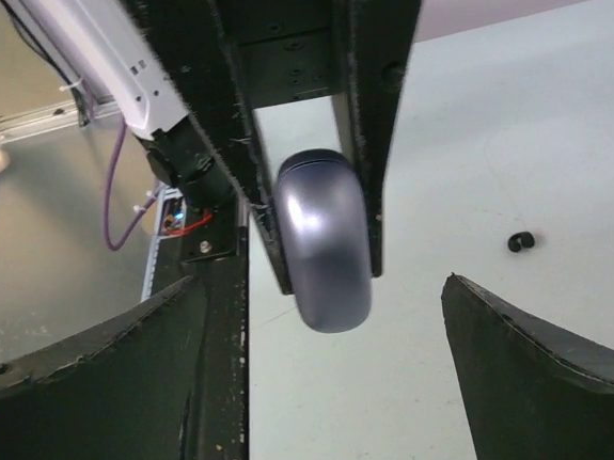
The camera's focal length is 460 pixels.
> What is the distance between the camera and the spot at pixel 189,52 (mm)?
119
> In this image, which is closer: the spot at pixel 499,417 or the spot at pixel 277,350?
spot at pixel 499,417
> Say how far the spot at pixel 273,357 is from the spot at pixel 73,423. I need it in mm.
408
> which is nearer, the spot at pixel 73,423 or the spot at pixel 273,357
spot at pixel 73,423
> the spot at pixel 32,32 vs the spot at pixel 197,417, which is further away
spot at pixel 32,32
